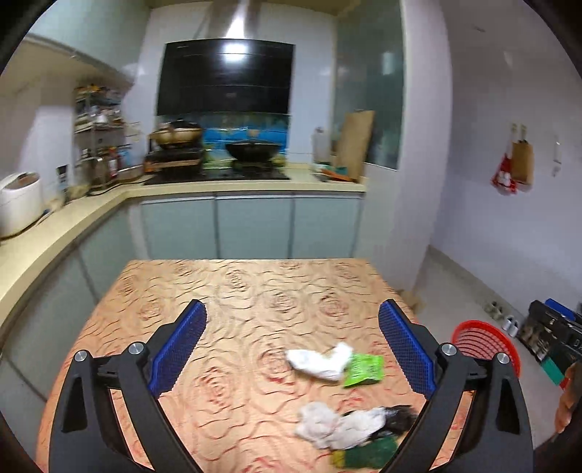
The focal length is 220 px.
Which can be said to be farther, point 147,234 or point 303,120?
point 303,120

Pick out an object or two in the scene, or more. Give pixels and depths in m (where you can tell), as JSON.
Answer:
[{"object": "black crumpled scrap", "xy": [398, 418]}, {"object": "rose-patterned tablecloth", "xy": [255, 291], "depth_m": 0.442}, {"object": "L-shaped counter", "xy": [91, 207]}, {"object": "green-and-yellow sponge", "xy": [367, 453]}, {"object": "green wrapper", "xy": [364, 371], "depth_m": 0.256}, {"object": "white tissue", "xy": [320, 360], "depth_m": 0.265}]

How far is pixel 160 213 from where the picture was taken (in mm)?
890

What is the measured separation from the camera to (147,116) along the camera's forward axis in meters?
1.070

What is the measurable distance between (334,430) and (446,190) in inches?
96.18

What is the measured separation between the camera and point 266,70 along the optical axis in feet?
3.546

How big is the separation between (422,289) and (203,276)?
1.719m

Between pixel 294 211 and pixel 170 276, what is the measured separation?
713 mm

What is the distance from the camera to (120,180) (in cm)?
95.3

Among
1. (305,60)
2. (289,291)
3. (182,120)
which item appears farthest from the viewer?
(305,60)

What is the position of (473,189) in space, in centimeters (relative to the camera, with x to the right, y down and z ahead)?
(172.6, -49.1, 154.8)

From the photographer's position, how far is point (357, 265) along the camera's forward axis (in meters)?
0.564

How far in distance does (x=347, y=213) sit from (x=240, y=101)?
92.8cm

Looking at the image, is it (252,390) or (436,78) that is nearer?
(252,390)

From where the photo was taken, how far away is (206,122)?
1.229 m

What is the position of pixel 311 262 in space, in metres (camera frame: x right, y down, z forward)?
(0.053, 0.051, 0.564)

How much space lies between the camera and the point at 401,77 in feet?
2.287

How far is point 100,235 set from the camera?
586mm
